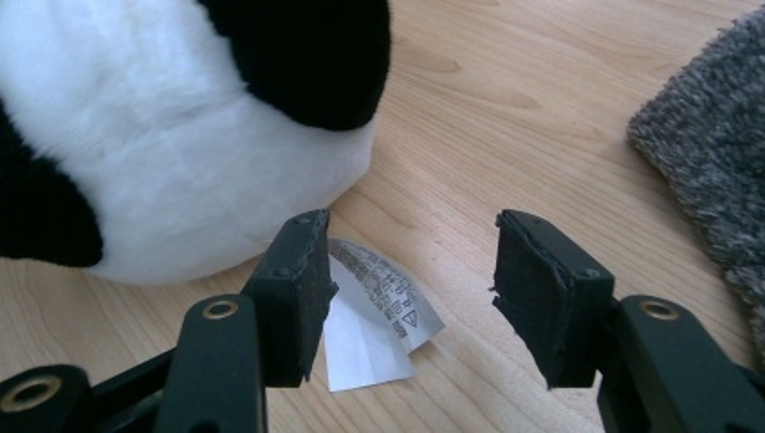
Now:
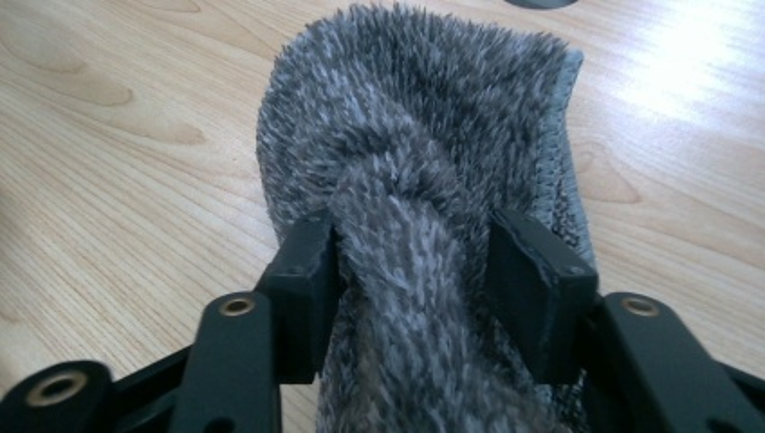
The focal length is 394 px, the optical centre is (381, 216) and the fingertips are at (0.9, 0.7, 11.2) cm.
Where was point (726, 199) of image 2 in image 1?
out of view
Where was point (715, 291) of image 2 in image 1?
out of view
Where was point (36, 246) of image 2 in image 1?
[411, 173]
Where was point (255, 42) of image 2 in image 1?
[561, 33]
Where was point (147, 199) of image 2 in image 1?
[500, 147]
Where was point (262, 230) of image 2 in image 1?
[620, 181]
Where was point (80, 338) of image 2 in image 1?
[474, 245]
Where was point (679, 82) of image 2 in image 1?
out of view
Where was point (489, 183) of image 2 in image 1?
out of view
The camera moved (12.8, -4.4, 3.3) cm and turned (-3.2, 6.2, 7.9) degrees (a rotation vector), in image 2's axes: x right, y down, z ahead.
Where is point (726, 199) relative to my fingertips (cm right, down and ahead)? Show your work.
Match in image 1: out of view, so can't triangulate
Estimated depth ≈ 13.5 cm
Right of the camera ≈ 12.0 cm
Down from the camera ≈ -0.6 cm
From the fingertips = (right, down, depth) − fingertips = (12.0, -0.6, 13.5) − (0.9, 0.7, 11.2) = (11.1, -1.3, 2.3) cm
Would closing now pinch that exact spot? no
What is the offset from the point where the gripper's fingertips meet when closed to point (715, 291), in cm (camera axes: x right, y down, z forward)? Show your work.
Match in image 1: out of view, so can't triangulate
Estimated depth ≈ 12.2 cm
Right of the camera ≈ 10.5 cm
Down from the camera ≈ 2.4 cm
From the fingertips = (right, down, depth) − fingertips = (10.5, 2.4, 12.2) − (0.9, 0.7, 11.2) = (9.6, 1.7, 1.0) cm
Would closing now pinch that exact spot? no
